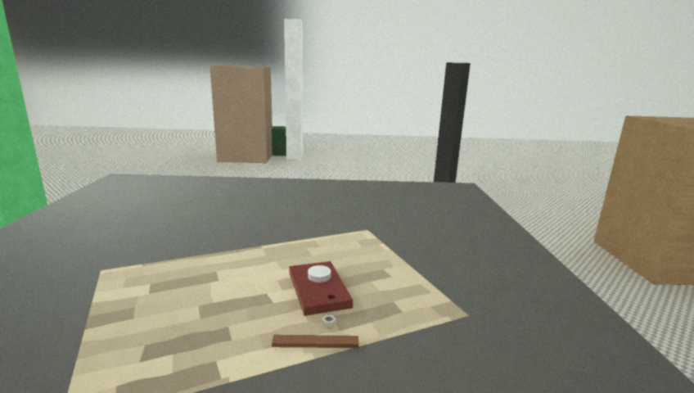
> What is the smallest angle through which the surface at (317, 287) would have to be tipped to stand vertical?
90 deg
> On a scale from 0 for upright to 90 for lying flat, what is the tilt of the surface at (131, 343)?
90 deg
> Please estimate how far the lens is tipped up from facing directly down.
71 deg
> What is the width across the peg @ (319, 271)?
1 in
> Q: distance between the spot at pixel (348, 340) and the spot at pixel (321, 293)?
3 in
